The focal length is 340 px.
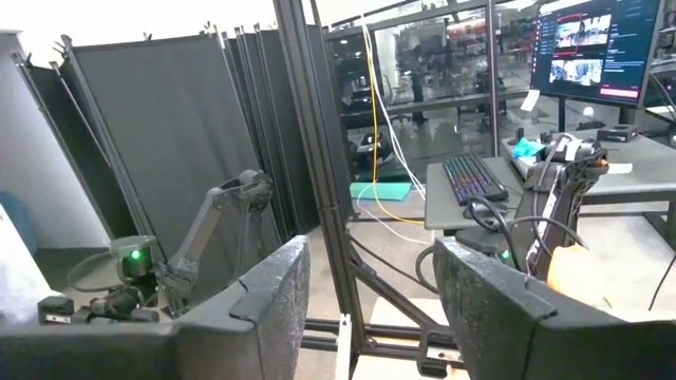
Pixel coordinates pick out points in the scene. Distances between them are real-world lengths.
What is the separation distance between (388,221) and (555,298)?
3.16m

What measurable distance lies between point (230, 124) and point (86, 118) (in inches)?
36.82

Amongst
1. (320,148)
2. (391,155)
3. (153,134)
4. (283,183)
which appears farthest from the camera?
(391,155)

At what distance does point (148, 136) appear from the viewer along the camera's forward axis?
6.536 ft

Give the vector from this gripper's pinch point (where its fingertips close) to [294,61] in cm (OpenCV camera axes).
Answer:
(-8.9, -21.9, 42.2)

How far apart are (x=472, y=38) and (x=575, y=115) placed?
1151 millimetres

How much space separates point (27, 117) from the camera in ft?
8.62

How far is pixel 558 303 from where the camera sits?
0.06 meters

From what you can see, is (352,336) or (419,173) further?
(419,173)

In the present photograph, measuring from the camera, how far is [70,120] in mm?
2140

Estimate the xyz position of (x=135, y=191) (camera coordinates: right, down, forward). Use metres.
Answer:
(-1.221, 0.008, 1.981)

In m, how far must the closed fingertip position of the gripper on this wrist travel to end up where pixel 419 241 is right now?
2.74

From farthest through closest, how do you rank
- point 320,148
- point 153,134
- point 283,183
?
point 283,183
point 153,134
point 320,148

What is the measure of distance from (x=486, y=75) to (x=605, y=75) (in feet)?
8.39

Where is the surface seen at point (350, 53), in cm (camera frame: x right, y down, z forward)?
(5.8, -139.3, 346.3)

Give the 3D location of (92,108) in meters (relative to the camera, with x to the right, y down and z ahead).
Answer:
(-1.340, -0.437, 1.795)

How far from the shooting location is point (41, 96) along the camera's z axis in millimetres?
1978

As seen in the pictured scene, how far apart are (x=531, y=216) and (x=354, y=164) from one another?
3.31 meters

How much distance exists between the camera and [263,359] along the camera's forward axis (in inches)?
2.47

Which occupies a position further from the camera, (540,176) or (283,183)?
(283,183)

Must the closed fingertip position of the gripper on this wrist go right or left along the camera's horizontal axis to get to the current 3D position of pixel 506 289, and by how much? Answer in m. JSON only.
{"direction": "right", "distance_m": 0.022}

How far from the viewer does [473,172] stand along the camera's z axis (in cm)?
133.5

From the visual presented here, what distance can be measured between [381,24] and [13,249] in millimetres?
3617

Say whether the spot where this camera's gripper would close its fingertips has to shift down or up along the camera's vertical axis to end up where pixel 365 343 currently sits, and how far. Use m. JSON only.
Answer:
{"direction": "down", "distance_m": 0.311}

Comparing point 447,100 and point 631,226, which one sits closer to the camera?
point 631,226

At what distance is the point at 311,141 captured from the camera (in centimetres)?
57.0

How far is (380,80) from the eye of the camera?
352.3cm
